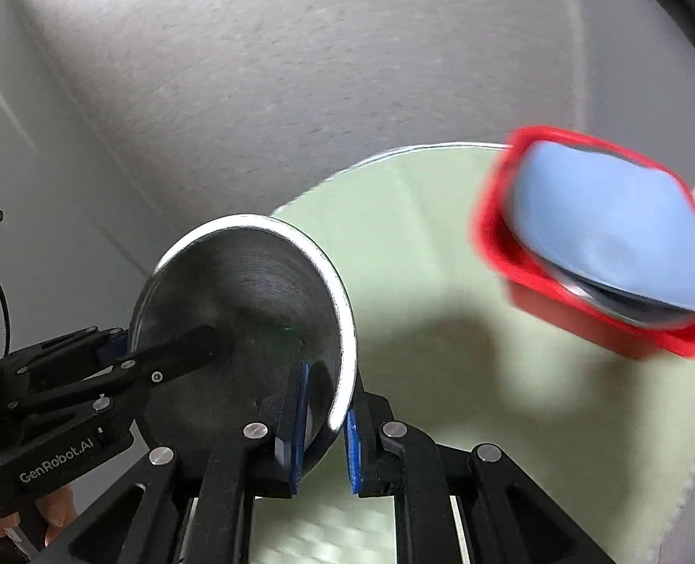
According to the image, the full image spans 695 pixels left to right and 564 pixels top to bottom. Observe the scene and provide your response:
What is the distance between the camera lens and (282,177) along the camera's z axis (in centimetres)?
112.5

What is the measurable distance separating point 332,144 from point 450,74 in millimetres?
506

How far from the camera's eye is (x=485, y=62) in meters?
0.79

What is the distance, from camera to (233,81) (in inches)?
31.72

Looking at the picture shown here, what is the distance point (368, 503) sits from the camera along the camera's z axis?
181mm

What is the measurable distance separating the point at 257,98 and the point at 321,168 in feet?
1.19

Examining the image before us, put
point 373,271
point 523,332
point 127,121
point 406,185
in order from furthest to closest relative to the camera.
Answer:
point 127,121, point 406,185, point 373,271, point 523,332

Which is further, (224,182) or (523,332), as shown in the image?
(224,182)

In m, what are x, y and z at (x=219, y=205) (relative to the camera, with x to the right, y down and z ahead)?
(-0.527, -0.325, 1.185)

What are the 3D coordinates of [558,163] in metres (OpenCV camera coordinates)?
(0.200, -0.112, 0.223)

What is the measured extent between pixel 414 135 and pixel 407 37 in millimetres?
380

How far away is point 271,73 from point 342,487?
3.467 ft

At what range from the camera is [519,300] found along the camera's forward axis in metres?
0.24

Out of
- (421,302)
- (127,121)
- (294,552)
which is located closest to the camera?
(294,552)

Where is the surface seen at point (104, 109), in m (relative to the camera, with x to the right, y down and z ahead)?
(-0.883, -0.669, 0.744)

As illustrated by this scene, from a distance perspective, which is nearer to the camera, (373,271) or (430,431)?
(430,431)

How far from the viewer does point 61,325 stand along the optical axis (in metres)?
0.60

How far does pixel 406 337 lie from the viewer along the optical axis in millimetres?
266

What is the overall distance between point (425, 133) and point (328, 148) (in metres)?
0.36

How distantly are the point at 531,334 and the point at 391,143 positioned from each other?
0.99 metres

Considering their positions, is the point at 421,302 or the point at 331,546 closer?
the point at 331,546

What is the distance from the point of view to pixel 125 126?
827 millimetres

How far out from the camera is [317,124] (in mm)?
975
